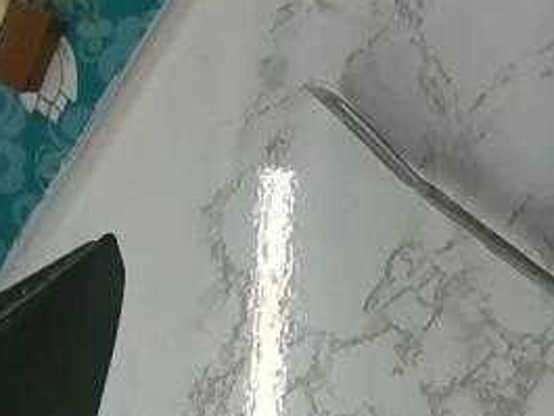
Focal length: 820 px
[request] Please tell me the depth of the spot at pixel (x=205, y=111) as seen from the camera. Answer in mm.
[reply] 340 mm
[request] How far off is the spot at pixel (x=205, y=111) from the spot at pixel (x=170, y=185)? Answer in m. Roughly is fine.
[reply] 0.03 m
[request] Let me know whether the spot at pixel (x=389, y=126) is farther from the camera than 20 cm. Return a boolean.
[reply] True
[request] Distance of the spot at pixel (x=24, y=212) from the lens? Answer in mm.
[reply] 367 mm
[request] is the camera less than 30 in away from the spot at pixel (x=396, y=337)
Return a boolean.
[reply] True
